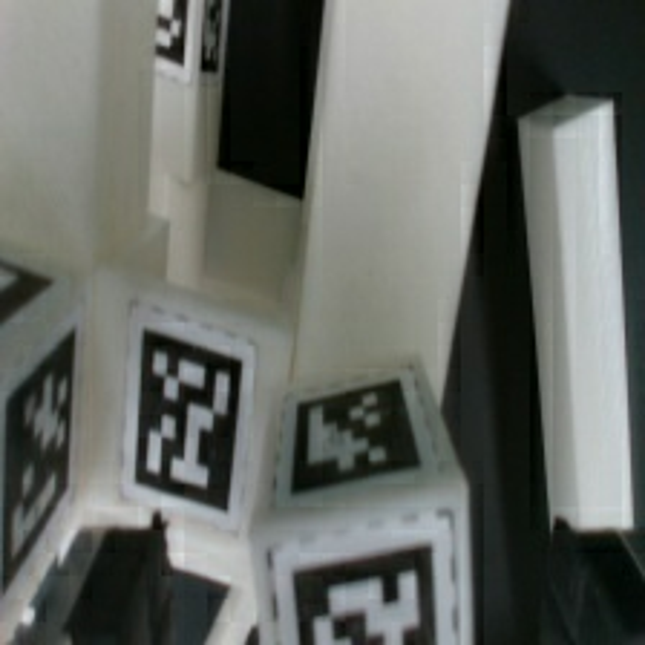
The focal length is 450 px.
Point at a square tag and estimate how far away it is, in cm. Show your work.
Pixel: (188, 384)
Edge pixels: (129, 414), (249, 420)
Apparent span = sqrt((249 - 129)^2 + (420 - 414)^2) = 120 px
True span: about 2.5 cm
Depth = focal length * true span / apparent span = 450 * 2.5 / 120 = 9.4 cm
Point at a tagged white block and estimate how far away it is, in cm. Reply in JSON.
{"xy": [568, 145], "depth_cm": 15.3}
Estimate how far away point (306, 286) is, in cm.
8.9
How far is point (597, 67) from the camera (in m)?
0.179
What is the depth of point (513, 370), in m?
0.199
